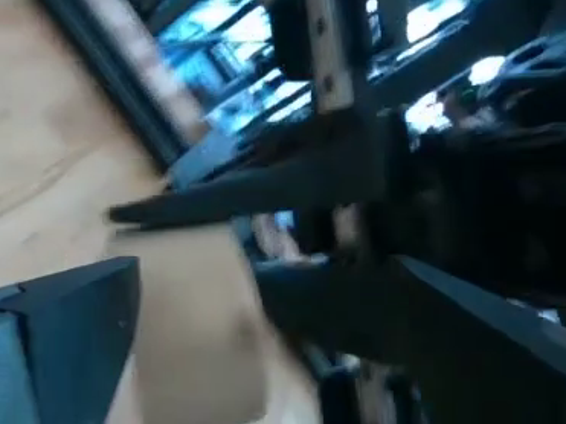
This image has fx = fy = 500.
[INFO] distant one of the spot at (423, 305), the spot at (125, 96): the spot at (125, 96)
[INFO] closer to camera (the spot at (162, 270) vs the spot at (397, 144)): the spot at (162, 270)
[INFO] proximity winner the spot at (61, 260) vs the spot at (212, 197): the spot at (212, 197)
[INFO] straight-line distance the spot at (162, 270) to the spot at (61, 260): 27.9 centimeters
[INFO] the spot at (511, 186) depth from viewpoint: 15.3 centimeters
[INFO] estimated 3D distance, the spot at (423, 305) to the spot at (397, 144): 7.8 centimeters
